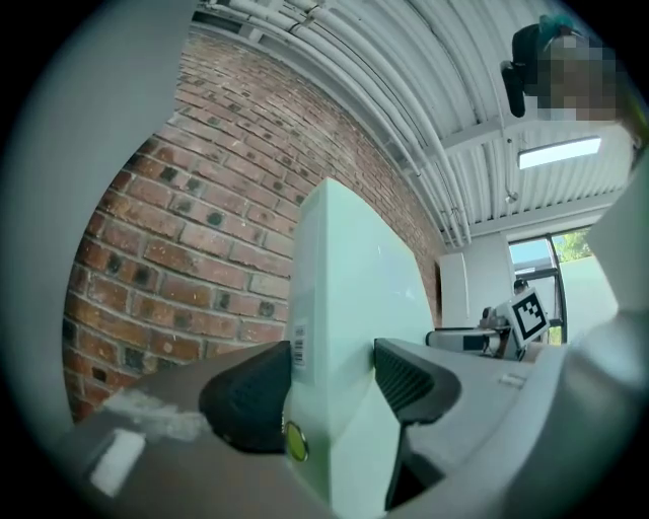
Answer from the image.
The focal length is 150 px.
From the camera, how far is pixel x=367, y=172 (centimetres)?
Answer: 82.0
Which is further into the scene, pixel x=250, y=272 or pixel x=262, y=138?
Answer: pixel x=262, y=138
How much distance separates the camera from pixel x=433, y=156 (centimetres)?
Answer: 108.6
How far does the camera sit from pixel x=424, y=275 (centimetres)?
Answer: 118.0
